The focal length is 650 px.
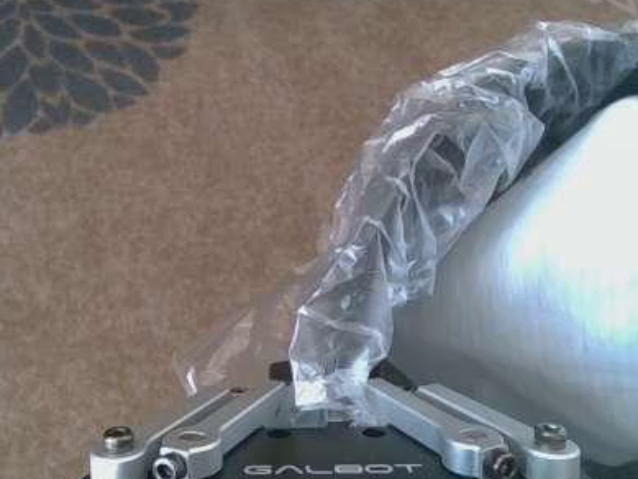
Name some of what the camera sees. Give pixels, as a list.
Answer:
- clear crinkled liner (407, 217)

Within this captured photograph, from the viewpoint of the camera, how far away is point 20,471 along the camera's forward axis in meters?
0.45

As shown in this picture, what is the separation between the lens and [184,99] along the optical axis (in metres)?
0.64

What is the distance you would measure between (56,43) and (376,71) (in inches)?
13.36

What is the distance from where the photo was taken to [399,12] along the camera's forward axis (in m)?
0.77

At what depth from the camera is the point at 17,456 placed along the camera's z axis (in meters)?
0.46

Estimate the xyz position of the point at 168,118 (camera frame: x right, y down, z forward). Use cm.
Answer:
(-14.8, -11.8, 62.4)

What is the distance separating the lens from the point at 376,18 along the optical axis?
2.464ft

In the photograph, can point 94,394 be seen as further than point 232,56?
No

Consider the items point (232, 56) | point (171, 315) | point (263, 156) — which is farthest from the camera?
point (232, 56)

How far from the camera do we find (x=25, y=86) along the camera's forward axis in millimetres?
607

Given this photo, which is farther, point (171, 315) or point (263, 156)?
point (263, 156)

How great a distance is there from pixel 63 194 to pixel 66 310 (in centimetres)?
11.2

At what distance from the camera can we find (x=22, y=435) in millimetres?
463

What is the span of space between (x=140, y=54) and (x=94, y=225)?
20.5cm

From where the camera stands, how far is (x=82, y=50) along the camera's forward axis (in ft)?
2.10

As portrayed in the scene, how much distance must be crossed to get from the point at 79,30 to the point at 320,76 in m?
0.26

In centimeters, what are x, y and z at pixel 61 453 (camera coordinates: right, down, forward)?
(-18.8, 15.7, 46.4)
